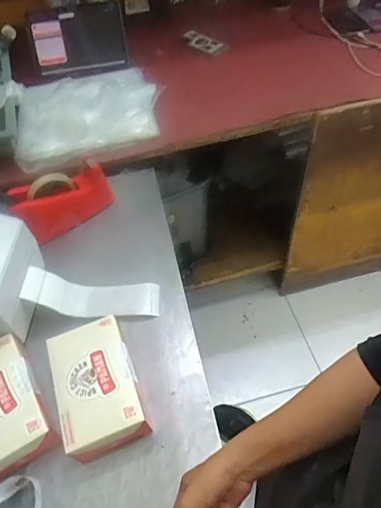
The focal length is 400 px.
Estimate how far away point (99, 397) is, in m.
0.561
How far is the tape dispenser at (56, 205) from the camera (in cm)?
80.5
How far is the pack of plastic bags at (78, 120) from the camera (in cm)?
95.0
